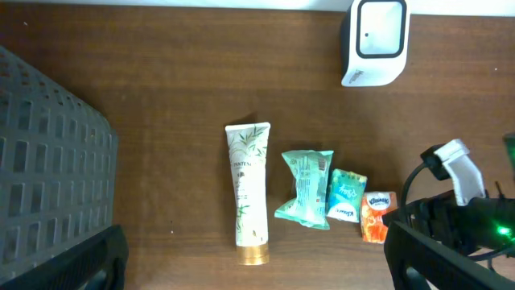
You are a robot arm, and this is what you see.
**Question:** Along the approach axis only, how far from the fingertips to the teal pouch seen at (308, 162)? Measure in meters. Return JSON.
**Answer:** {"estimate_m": 0.277}

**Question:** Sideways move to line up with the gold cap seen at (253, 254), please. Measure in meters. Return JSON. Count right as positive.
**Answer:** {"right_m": -0.007}

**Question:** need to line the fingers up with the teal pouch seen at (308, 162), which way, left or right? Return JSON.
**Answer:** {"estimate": "right"}

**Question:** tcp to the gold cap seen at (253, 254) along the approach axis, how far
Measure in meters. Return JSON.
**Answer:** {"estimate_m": 0.199}

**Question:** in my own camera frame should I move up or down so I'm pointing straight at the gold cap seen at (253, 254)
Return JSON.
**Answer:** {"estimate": "down"}

